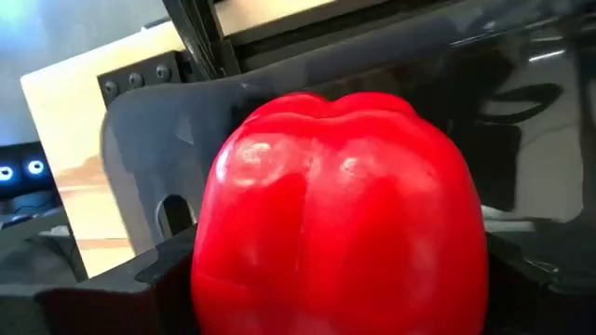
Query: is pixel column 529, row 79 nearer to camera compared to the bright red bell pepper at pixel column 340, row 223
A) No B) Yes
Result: A
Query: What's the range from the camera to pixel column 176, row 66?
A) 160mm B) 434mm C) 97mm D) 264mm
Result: A
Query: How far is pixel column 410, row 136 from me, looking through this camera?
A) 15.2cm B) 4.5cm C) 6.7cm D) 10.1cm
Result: C
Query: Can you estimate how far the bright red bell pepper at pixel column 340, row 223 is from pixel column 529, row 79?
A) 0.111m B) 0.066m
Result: A
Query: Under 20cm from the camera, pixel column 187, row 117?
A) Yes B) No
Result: A
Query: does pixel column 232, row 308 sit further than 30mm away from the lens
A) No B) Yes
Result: B
